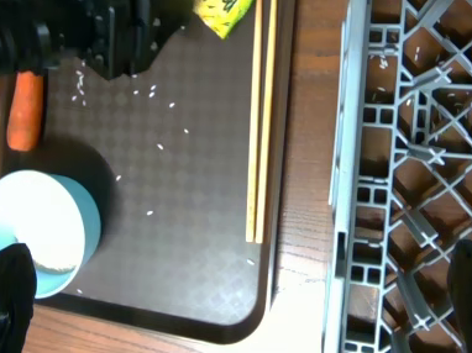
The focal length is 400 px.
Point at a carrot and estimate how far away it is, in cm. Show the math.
Pixel: (24, 125)
Opposite edges: (11, 109), (40, 114)
Size in the image = sqrt((40 - 11)^2 + (114 - 109)^2) = 29 px
Actual size ≈ 2.8 cm
Depth = focal length * actual size / size in the image = 400 * 2.8 / 29 = 38.6 cm
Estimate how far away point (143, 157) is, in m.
0.396
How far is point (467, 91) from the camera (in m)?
0.320
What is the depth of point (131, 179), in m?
0.400
